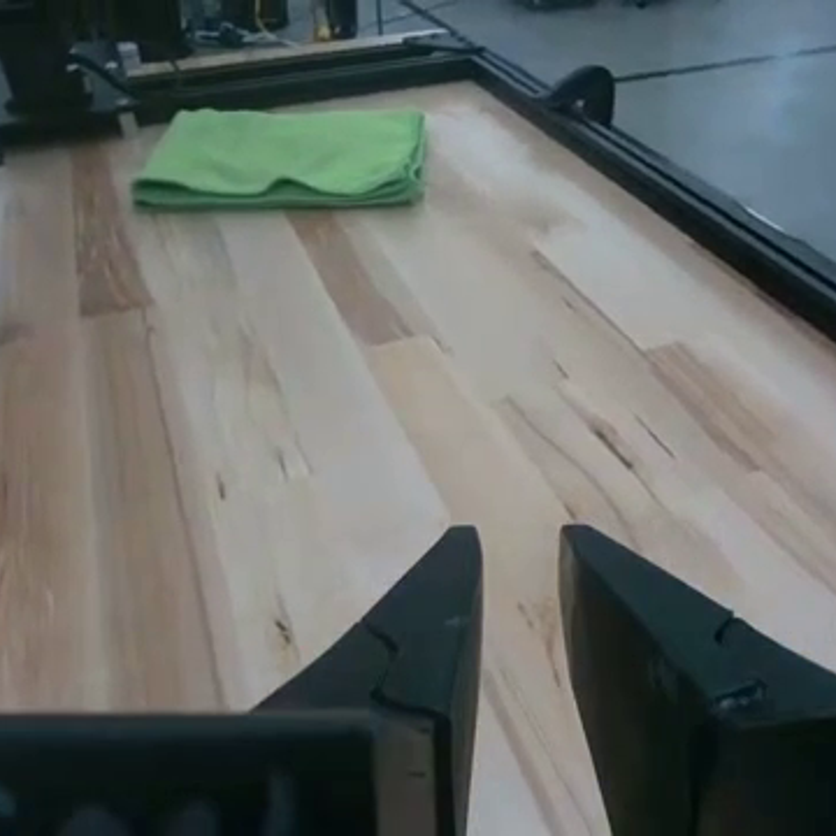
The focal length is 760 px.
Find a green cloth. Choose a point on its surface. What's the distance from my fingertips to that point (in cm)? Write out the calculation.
Where the fingertips would meet: at (518, 550), depth ≈ 10.9 cm
Green cloth: at (240, 159), depth ≈ 53.6 cm
Forward = object depth − fingertip depth = 53.6 − 10.9 = 42.7 cm
Right of the fingertips ≈ -15.7 cm
Down from the fingertips ≈ -20.6 cm
Distance = √(forward² + right² + down²) = √(42.7² + (-15.7)² + (-20.6)²) = 49.9 cm
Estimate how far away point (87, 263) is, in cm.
45.4
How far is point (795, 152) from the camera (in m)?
2.733
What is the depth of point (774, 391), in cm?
35.6
